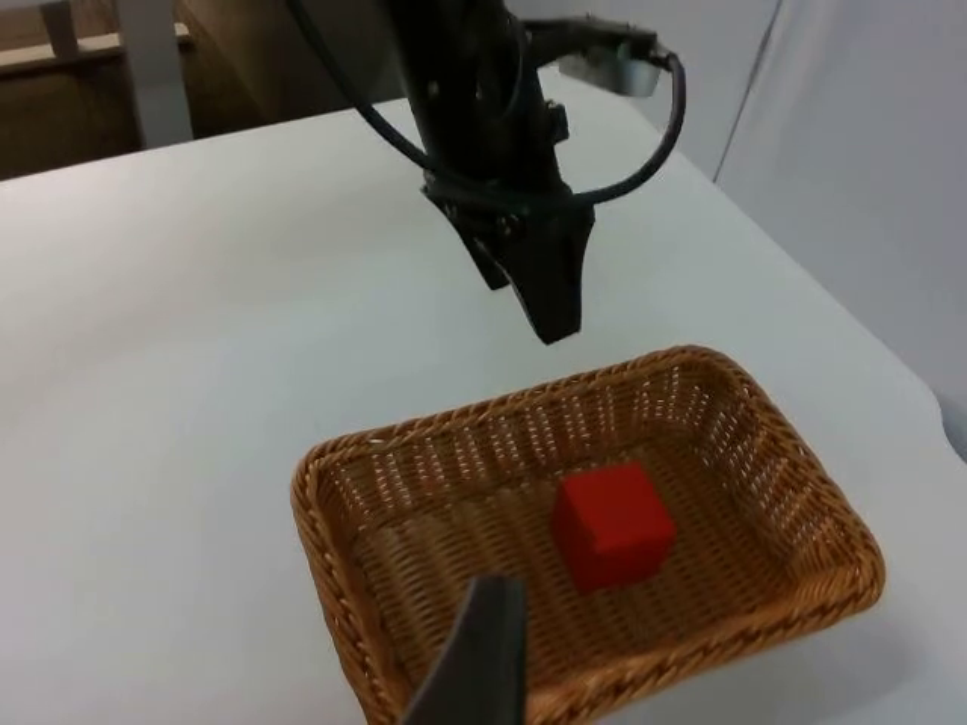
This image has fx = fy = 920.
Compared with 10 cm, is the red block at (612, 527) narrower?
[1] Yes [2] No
1
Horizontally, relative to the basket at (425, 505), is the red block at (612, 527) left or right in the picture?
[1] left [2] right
2
